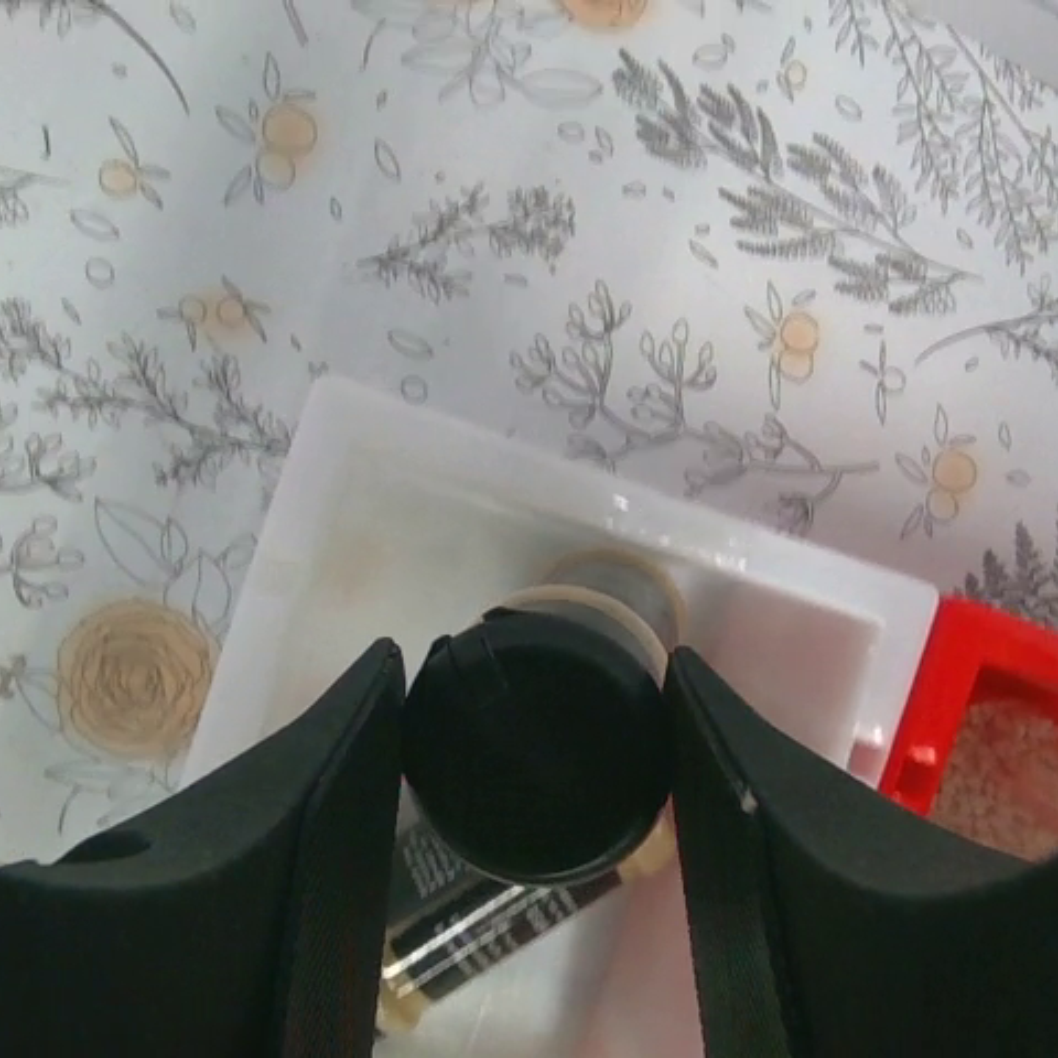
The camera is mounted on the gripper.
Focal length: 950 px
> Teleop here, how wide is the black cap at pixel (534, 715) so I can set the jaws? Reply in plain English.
The black cap at pixel (534, 715) has a width of 3.6 cm.
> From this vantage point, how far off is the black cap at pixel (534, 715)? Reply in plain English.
The black cap at pixel (534, 715) appears at a camera distance of 12.2 cm.
